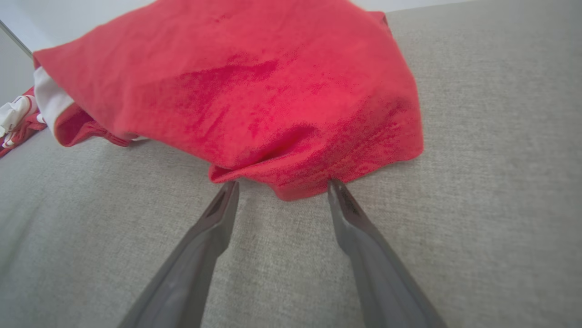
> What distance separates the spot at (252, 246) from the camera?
About 11.0 centimetres from the camera.
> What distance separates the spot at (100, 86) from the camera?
About 11.4 centimetres from the camera.
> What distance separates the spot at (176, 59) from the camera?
About 10.4 centimetres from the camera.
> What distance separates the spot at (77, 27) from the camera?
About 67.3 centimetres from the camera.
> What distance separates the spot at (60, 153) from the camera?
About 23.4 centimetres from the camera.
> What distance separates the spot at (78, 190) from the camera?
About 18.1 centimetres from the camera.
